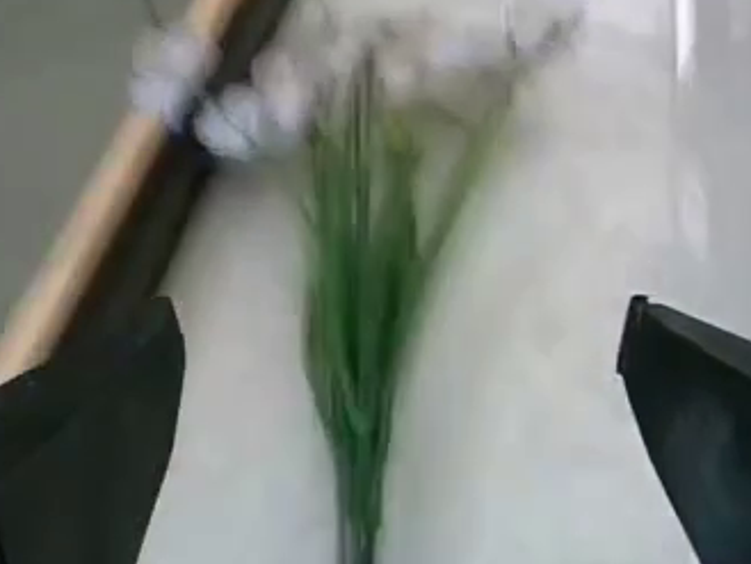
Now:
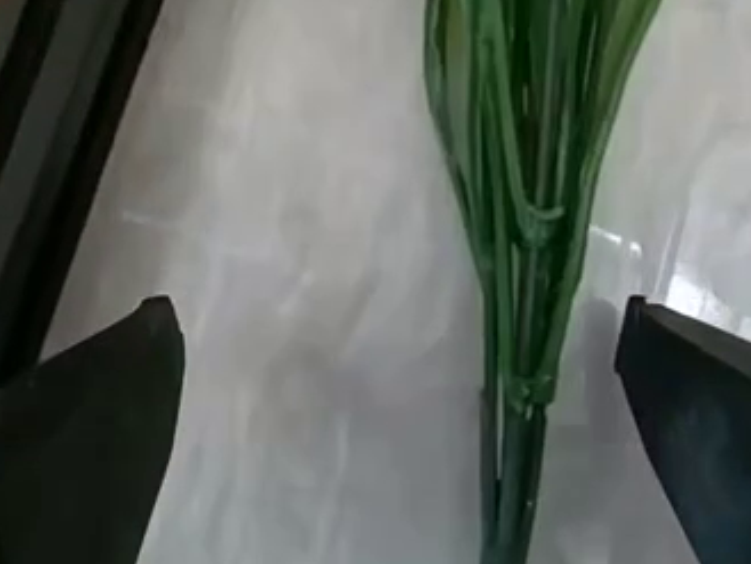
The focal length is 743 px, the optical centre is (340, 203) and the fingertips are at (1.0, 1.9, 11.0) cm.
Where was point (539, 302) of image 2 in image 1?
[364, 471]
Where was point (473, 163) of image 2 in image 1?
[326, 393]
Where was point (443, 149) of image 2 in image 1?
[312, 392]
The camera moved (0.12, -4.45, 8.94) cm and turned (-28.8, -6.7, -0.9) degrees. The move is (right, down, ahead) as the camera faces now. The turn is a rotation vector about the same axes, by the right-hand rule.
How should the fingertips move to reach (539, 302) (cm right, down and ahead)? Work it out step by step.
Match in image 1: (364, 471)
Lens distortion: small
Without the rotation = (364, 471) rotated by (28.8, 6.7, 0.9) degrees = (449, 87)
Shift in y = 87 - 302 = -215 px
Pixels from centre = 87 - 203 = -116 px
Depth = (focal length * move down - pixels from centre * move ahead) / shift = (743 * (-4.45) - (-116) * 8.94) / (-215) = (-3306.35 - (-1037.04)) / (-215) = -2269.31 / (-215) = 10.6 cm
Right of the camera = (x - centre x) * depth / focal length = (539 - 340) * 10.6 / 743 = 2.8 cm
Down from the camera = (y - centre y) * depth / focal length = (302 - 203) * 10.6 / 743 = 1.4 cm
From the fingertips = (right, down, depth) - fingertips = (2.8, 1.4, 10.6) - (1.0, 1.9, 11.0) = (1.8, -0.5, -0.4) cm
Between the fingers? yes
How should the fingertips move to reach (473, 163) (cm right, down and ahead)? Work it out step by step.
Match in image 1: (326, 393)
Lens distortion: small
Without the rotation = (326, 393) rotated by (28.8, 6.7, 0.9) degrees = (415, 11)
Shift in y = 11 - 163 = -152 px
Pixels from centre = 11 - 203 = -192 px
Depth = (focal length * move down - pixels from centre * move ahead) / shift = (743 * (-4.45) - (-192) * 8.94) / (-152) = (-3306.35 - (-1716.48)) / (-152) = -1589.87 / (-152) = 10.5 cm
Right of the camera = (x - centre x) * depth / focal length = (473 - 340) * 10.5 / 743 = 1.9 cm
Down from the camera = (y - centre y) * depth / focal length = (163 - 203) * 10.5 / 743 = -0.6 cm
From the fingertips = (right, down, depth) - fingertips = (1.9, -0.6, 10.5) - (1.0, 1.9, 11.0) = (0.9, -2.5, -0.5) cm
Between the fingers? no
